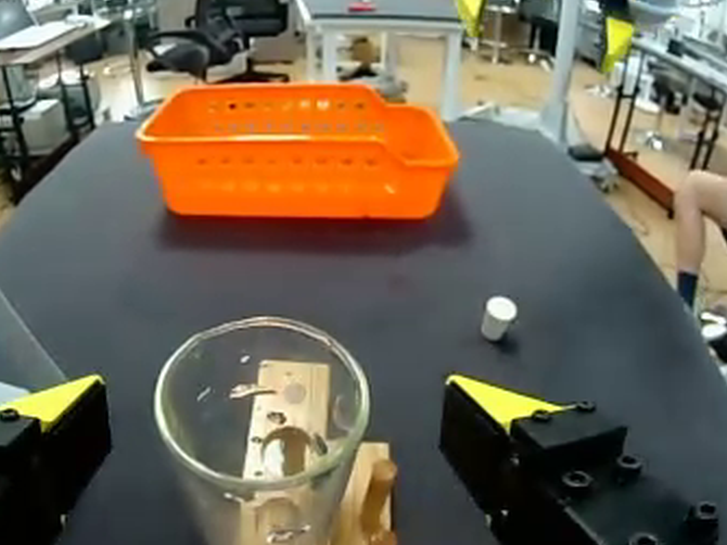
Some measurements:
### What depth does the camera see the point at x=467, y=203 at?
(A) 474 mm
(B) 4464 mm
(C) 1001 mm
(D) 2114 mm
A

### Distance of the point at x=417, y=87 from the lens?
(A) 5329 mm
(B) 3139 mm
B

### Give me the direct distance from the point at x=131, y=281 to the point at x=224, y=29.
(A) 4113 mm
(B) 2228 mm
B

